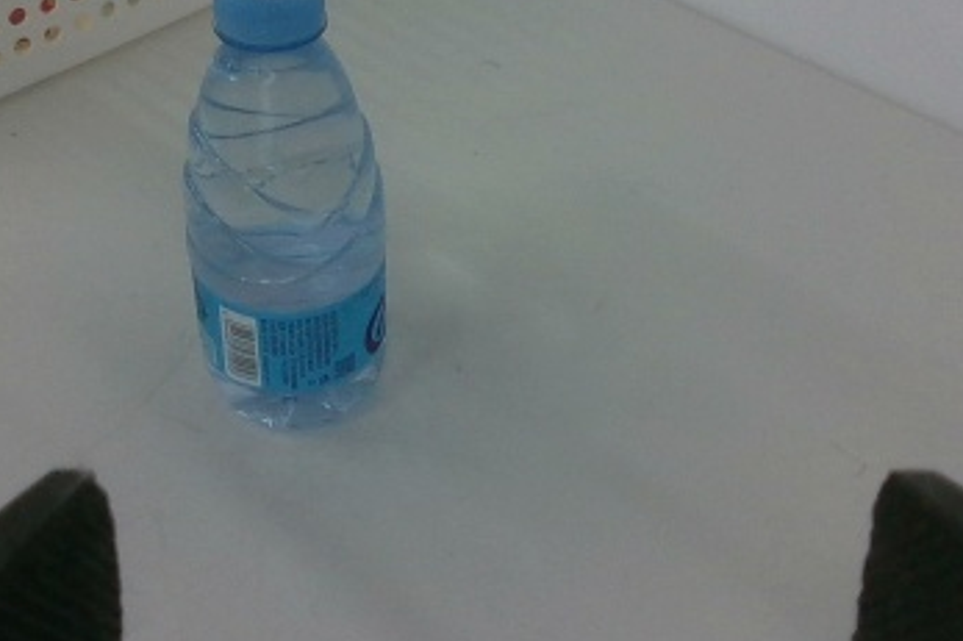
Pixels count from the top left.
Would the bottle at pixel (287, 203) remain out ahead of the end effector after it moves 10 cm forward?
yep
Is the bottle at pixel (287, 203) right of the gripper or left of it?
For the bottle at pixel (287, 203), it's left.
